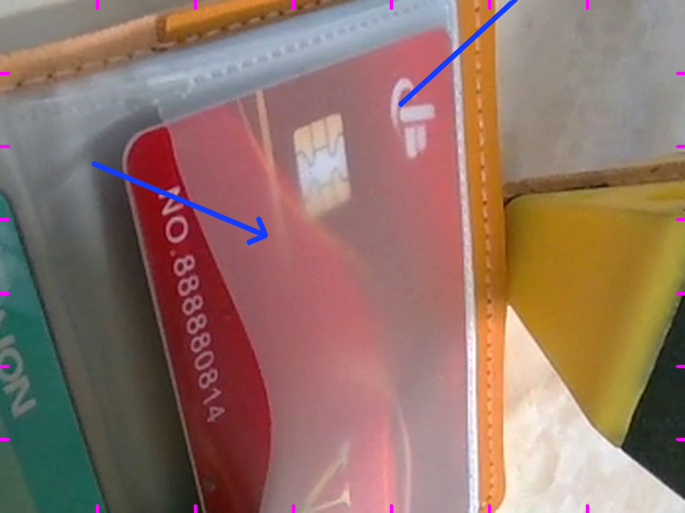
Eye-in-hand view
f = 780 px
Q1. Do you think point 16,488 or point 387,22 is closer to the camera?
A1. point 16,488

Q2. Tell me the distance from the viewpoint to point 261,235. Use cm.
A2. 8.6 cm

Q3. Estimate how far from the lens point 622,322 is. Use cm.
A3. 11.1 cm

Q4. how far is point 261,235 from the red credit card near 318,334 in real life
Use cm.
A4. 1.7 cm

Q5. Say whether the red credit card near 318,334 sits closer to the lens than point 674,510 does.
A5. yes

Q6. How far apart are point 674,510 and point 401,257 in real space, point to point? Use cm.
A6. 19.6 cm

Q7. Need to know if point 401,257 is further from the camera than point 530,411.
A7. no

